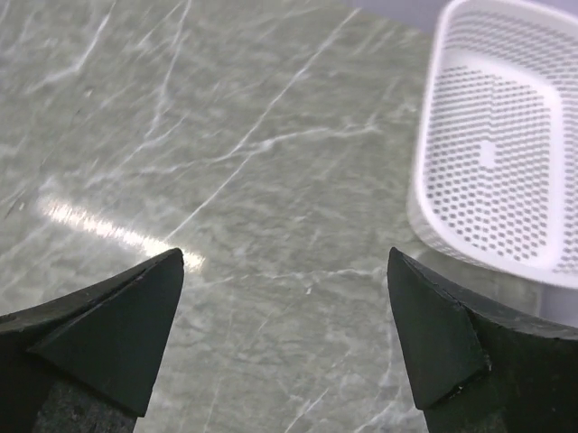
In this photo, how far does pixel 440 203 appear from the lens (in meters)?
0.435

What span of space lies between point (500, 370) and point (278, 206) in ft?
1.176

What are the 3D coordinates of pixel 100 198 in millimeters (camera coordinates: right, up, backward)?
(-221, 18, -398)

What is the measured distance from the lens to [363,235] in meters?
0.417

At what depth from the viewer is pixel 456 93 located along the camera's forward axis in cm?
49.1

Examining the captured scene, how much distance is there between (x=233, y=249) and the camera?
39.6 centimetres

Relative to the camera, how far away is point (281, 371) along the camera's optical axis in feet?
1.185

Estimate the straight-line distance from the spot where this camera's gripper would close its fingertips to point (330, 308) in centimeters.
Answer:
25.5

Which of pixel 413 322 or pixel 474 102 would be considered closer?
pixel 413 322

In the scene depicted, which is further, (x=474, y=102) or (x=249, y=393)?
(x=474, y=102)

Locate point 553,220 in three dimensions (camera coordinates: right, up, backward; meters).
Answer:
(0.323, -0.007, -0.442)

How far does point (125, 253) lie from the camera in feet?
1.253

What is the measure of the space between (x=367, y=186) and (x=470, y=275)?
16.0cm

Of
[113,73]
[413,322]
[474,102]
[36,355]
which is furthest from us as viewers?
[474,102]

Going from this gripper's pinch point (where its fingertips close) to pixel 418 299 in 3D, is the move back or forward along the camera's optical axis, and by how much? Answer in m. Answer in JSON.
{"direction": "back", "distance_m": 0.038}

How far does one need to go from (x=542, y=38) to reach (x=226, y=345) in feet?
1.836

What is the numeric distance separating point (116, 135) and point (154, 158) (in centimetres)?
5.7

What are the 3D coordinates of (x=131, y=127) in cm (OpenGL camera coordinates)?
(-20.1, 10.6, -43.0)

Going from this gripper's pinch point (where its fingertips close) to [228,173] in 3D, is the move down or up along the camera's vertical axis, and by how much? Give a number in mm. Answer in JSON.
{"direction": "up", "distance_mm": 67}

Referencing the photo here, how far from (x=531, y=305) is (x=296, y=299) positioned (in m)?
0.277

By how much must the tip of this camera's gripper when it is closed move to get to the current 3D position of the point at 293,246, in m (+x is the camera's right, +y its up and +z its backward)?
(0.002, -0.018, -0.255)

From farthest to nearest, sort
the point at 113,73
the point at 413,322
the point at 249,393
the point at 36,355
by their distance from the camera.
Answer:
1. the point at 113,73
2. the point at 249,393
3. the point at 413,322
4. the point at 36,355

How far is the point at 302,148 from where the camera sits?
445 mm

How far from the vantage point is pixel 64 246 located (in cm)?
37.7

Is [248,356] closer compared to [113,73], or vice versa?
[248,356]

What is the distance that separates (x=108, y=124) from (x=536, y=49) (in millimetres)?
575

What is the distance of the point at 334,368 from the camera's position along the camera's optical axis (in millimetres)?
367
